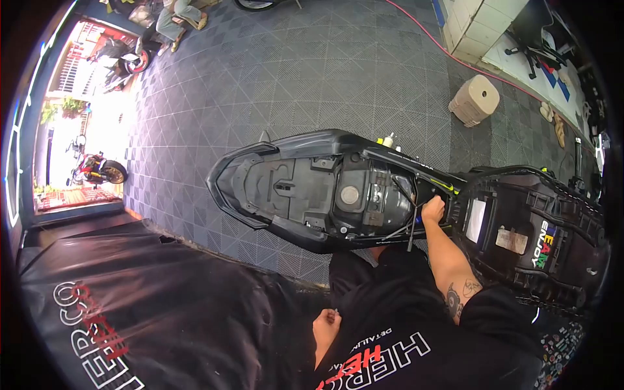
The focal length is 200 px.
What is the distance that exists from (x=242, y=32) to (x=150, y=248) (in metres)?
2.317

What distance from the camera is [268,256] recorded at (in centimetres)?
155.0

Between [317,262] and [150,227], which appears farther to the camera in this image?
[150,227]

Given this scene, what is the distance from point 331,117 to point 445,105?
86.2 cm

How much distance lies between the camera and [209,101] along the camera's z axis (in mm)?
1572

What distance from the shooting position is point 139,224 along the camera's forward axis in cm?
177.7

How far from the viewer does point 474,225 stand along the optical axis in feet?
1.319

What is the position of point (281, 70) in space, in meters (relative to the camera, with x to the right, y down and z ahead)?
(-0.259, -1.004, 1.407)

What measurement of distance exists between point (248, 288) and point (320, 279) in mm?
576

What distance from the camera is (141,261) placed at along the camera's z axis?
1.145m

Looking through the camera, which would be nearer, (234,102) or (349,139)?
(349,139)

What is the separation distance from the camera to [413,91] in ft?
3.839

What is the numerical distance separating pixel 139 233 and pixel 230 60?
206.2 centimetres

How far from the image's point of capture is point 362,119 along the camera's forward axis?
4.257 ft

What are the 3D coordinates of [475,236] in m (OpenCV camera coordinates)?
(0.428, 0.117, 0.388)

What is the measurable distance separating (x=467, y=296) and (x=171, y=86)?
2846 millimetres

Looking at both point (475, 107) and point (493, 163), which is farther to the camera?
point (493, 163)

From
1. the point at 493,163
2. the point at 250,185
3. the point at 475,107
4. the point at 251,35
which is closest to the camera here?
the point at 250,185

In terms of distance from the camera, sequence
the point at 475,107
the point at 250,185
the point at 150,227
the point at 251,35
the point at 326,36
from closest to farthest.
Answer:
the point at 250,185 < the point at 475,107 < the point at 326,36 < the point at 251,35 < the point at 150,227

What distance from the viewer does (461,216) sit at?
1.627 feet

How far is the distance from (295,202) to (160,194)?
2.158m

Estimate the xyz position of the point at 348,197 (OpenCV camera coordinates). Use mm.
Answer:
(105, 15, 599)

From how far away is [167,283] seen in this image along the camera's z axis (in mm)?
1044
